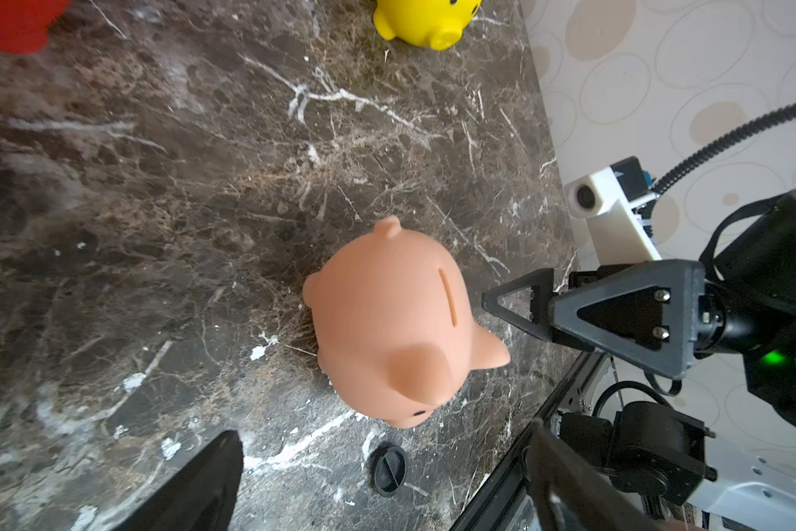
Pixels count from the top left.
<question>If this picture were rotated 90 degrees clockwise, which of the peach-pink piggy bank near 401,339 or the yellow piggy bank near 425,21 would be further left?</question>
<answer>the peach-pink piggy bank</answer>
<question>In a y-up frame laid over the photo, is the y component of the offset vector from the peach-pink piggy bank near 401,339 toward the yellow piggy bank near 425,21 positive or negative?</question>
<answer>positive</answer>
